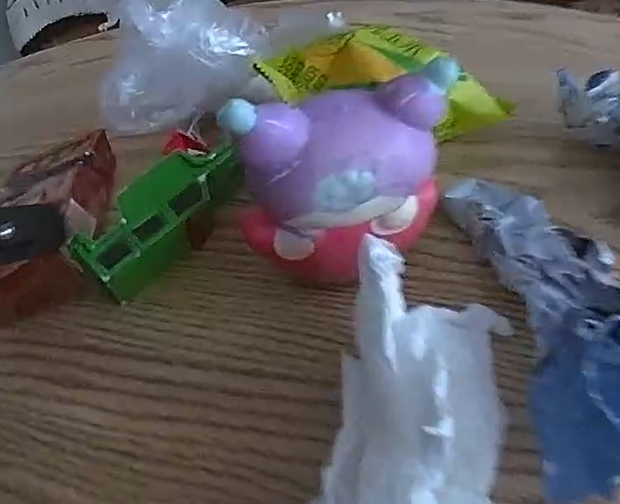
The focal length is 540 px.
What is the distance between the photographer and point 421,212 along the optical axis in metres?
0.168

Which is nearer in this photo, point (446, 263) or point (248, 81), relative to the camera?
point (446, 263)

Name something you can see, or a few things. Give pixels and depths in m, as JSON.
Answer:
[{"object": "purple toy", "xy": [340, 170], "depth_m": 0.136}]

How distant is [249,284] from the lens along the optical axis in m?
0.193

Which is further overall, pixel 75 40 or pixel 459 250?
pixel 75 40

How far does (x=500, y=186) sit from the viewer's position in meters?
0.202

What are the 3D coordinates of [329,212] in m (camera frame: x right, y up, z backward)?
(0.005, 0.010, -0.145)

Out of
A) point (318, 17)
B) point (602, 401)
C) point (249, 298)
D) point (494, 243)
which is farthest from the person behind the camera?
point (318, 17)

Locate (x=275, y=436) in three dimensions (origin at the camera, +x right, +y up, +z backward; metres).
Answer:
(-0.011, -0.053, -0.152)

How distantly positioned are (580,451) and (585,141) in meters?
0.155

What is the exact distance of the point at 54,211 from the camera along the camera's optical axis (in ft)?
0.615

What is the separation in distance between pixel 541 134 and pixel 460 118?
41 millimetres

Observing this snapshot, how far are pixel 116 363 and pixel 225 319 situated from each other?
1.74 inches

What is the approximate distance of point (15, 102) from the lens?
0.386 meters

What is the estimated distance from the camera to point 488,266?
17.6 cm

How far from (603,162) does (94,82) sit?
33.1cm

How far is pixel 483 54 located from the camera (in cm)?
27.8

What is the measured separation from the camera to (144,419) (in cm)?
16.5
